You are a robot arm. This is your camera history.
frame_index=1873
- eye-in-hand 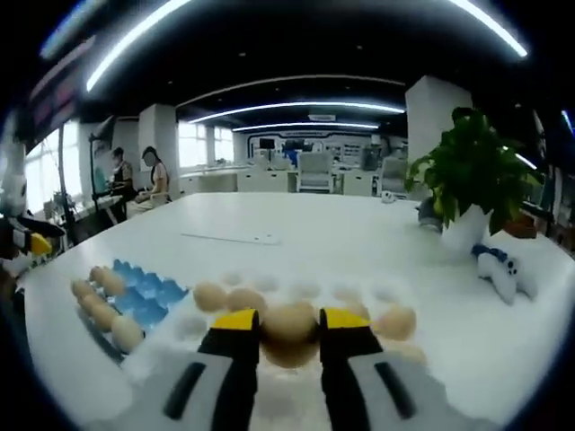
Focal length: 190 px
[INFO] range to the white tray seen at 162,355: 4.5 in
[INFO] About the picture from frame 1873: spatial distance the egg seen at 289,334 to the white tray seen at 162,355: 5.4 in
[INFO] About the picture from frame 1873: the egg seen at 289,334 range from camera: 3.6 in
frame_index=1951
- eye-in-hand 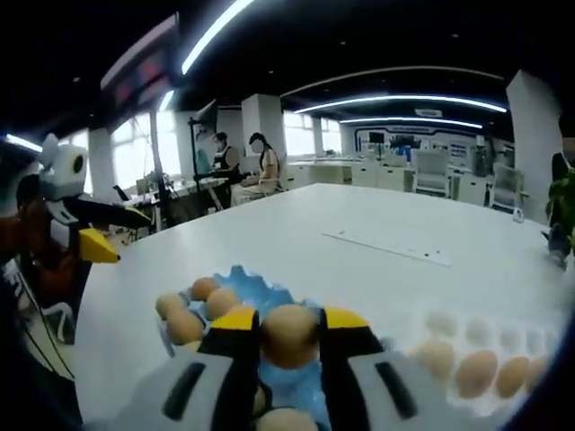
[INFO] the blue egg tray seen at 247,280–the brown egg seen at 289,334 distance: 6.7 in
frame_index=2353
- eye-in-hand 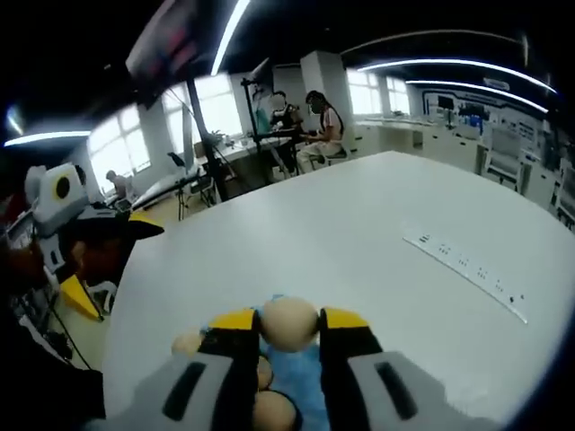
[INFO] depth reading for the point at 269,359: 5.4 in
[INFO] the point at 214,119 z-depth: 136.6 in
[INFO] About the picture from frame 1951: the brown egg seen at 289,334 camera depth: 3.5 in
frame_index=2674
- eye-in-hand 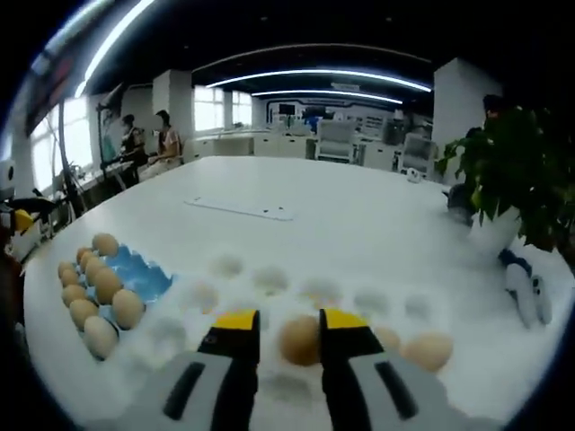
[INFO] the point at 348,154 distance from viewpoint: 86.2 in
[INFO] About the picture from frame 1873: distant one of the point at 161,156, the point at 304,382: the point at 161,156
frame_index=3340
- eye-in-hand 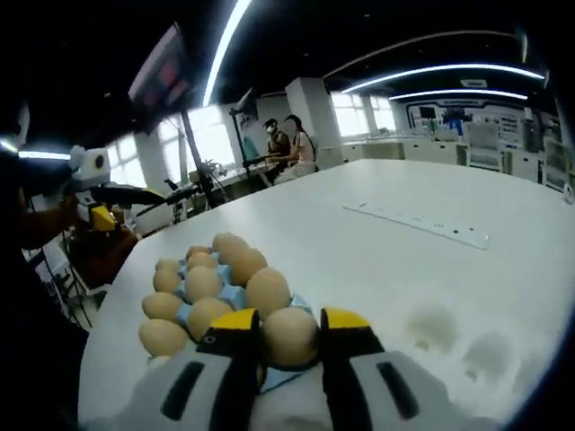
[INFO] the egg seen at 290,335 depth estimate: 3.4 in
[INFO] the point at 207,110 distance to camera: 140.7 in
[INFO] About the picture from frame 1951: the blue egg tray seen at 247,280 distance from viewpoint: 9.7 in
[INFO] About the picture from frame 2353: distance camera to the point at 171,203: 128.5 in
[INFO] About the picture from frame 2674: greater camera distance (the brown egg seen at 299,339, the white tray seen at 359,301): the white tray
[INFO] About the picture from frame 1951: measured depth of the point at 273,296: 8.2 in
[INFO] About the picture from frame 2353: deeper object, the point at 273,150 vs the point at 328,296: the point at 273,150
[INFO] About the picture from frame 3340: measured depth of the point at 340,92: 179.5 in
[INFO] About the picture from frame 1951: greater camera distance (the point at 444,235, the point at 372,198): the point at 372,198
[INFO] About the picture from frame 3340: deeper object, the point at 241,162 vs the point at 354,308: the point at 241,162
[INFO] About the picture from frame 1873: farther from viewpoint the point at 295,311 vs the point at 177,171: the point at 177,171
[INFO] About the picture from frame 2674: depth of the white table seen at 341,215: 14.5 in
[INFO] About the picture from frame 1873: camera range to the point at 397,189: 89.2 in
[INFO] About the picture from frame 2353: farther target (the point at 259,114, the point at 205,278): the point at 259,114
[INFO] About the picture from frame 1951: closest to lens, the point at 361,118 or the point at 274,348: the point at 274,348
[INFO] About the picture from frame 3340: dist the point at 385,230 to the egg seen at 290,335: 8.9 in
